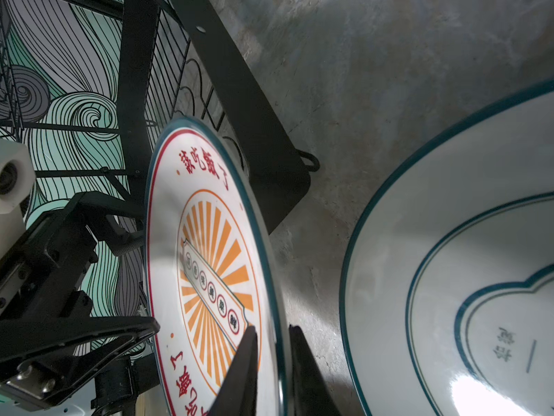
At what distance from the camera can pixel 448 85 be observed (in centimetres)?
12.2

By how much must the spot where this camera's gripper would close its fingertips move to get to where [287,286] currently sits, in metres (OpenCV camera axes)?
(0.013, 0.018, 0.121)

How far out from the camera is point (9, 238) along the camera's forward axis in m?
0.16

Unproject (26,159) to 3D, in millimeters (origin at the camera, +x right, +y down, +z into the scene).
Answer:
(-164, -30, 145)

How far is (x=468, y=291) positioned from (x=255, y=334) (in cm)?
11.1

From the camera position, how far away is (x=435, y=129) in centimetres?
12.7

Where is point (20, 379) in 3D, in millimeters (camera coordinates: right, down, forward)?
(-150, 93, 131)

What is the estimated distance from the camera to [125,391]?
0.46 metres

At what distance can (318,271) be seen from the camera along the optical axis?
19.1 centimetres

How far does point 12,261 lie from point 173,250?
0.339 feet

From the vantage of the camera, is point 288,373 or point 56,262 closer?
point 288,373

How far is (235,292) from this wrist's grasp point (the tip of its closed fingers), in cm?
4.3

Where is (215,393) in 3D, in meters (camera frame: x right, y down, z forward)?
(-0.018, 0.051, 0.068)

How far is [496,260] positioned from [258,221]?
0.11m

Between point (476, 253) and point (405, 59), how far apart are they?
10.4cm

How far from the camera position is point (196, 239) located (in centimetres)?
16.6

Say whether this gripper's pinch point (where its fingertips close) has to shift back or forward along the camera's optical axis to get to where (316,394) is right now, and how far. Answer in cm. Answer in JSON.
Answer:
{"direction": "back", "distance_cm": 3.3}

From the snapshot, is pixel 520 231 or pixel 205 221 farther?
pixel 205 221

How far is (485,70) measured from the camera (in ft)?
0.37

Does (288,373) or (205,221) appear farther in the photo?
(205,221)

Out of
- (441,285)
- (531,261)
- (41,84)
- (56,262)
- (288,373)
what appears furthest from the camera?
(41,84)

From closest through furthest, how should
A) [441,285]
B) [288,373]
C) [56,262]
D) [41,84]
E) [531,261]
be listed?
1. [288,373]
2. [531,261]
3. [441,285]
4. [56,262]
5. [41,84]

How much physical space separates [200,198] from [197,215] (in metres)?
0.01

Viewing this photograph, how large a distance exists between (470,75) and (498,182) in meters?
0.05

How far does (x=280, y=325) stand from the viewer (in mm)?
72

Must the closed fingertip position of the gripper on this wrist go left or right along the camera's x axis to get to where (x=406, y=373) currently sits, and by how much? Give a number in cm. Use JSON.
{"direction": "right", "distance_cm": 8.1}

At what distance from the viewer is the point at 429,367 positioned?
5.34 inches
